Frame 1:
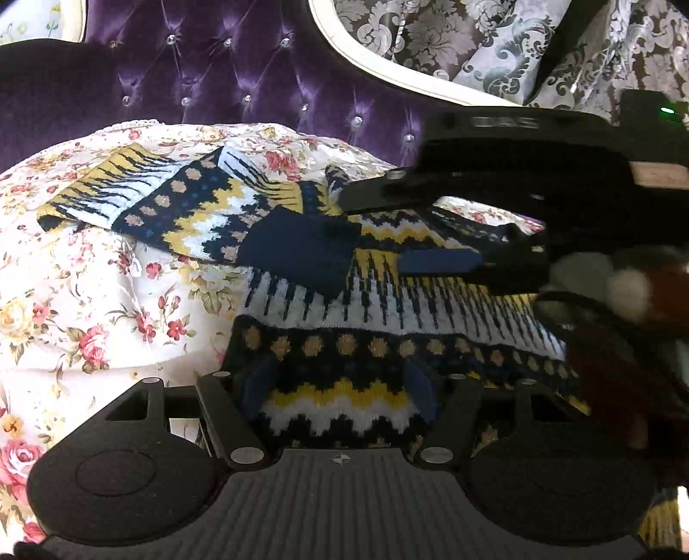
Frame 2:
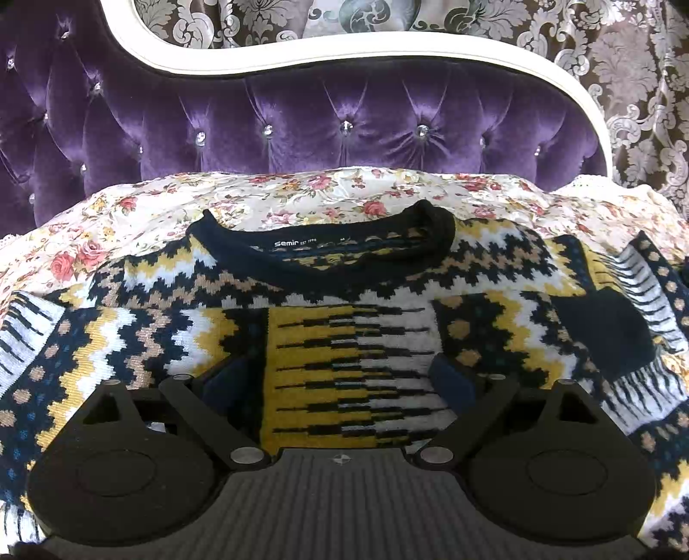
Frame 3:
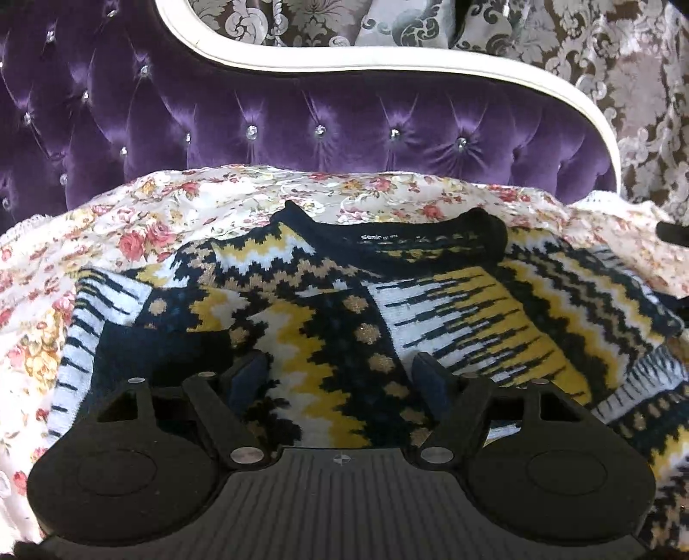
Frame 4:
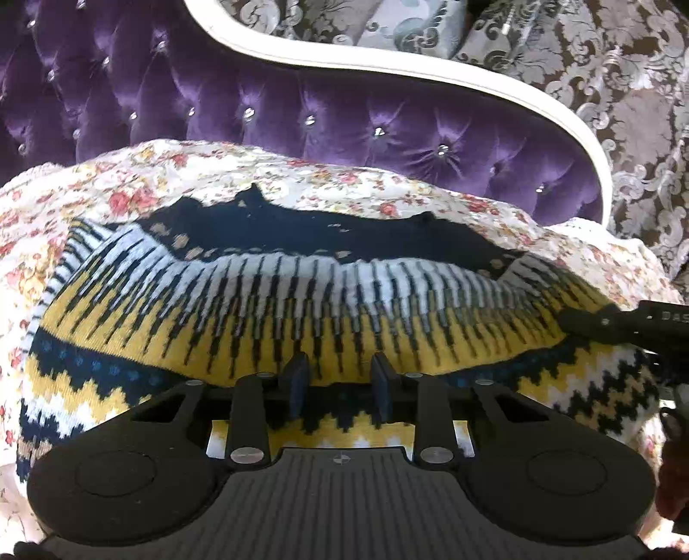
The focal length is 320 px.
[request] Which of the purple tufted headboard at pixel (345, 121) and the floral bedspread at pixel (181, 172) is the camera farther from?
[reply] the purple tufted headboard
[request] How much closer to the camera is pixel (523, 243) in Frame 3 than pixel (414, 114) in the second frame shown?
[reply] 90 millimeters
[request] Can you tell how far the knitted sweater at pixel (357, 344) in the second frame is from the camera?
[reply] around 140 millimeters
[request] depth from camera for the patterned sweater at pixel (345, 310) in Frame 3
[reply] around 156 millimeters
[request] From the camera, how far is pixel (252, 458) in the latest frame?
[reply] around 61 millimeters
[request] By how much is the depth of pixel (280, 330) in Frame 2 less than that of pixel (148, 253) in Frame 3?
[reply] 63 millimeters
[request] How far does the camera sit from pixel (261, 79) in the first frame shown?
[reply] around 422 millimeters
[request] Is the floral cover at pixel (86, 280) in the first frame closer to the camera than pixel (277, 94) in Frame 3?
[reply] yes
